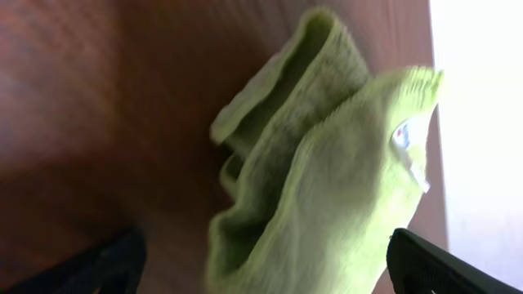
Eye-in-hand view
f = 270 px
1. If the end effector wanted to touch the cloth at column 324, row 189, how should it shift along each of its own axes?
23 mm right, 16 mm up, 10 mm forward
